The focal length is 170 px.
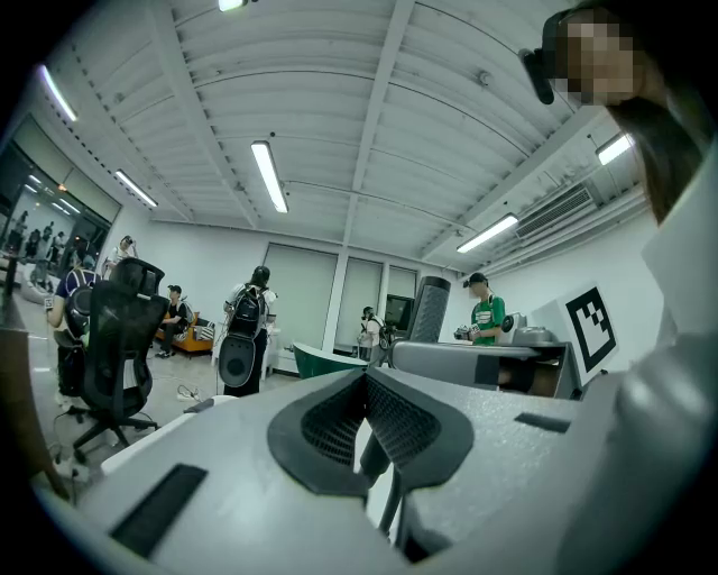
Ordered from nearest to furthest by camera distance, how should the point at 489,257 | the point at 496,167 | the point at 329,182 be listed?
the point at 496,167 → the point at 329,182 → the point at 489,257

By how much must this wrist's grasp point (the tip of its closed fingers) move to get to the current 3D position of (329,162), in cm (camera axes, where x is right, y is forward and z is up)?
(-38.8, 171.4, 161.0)

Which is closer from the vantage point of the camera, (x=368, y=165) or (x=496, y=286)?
(x=368, y=165)

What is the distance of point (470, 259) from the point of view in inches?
140.06

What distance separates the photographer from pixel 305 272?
11.436 feet

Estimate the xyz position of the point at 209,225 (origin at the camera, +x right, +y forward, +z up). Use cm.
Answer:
(-367.0, 320.6, 151.0)

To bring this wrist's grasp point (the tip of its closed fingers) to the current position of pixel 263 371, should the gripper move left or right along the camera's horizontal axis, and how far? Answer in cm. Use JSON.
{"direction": "left", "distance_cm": 155.2}

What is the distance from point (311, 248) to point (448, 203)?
275.7 cm

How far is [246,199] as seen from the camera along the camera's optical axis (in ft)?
8.173

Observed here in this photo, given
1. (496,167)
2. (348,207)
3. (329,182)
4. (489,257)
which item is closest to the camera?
(496,167)

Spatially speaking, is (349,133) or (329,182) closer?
(349,133)

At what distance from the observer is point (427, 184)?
193.4 centimetres

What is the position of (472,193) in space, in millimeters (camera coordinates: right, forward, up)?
(1528, 1880, 1263)

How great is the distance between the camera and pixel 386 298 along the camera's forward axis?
3.631 metres

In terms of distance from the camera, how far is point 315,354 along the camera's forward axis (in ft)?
8.404

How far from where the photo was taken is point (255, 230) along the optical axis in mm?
3434

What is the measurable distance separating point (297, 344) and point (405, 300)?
2.429 meters

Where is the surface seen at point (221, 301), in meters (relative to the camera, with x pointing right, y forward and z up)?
(-2.892, 2.979, -0.305)

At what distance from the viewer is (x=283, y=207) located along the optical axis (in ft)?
7.342

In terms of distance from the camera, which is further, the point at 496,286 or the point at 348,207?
the point at 496,286

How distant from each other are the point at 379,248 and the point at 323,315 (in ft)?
5.979

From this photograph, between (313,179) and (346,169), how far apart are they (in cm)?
52.4

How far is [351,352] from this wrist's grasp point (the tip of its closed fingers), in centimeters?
342.1

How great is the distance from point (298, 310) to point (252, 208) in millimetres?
2218

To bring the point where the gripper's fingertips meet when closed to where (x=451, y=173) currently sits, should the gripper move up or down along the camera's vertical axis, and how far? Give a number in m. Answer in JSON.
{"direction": "up", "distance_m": 1.425}

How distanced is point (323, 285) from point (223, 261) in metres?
2.340

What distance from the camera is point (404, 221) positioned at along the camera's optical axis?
2.775 metres
